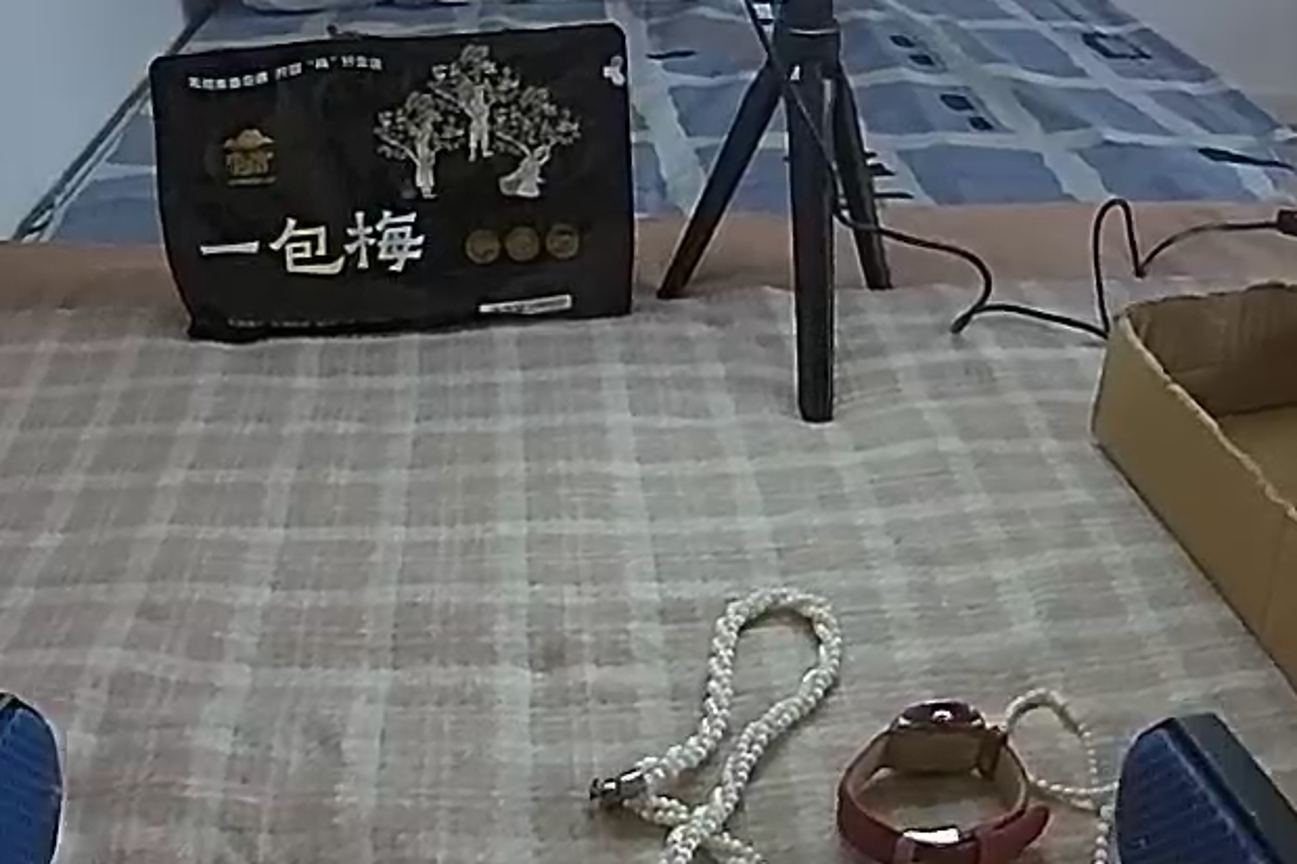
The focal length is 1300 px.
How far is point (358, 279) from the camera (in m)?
0.64
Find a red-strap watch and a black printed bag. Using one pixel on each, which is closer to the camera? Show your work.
Red-strap watch: at (942, 798), depth ≈ 37.8 cm
Black printed bag: at (394, 191), depth ≈ 62.7 cm
Depths: 37.8 < 62.7
Answer: red-strap watch
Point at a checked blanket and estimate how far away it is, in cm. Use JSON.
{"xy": [195, 536], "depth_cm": 50.2}
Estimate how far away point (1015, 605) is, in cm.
45.8
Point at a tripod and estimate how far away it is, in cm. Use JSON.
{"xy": [810, 208], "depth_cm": 58.4}
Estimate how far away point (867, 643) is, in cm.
44.5
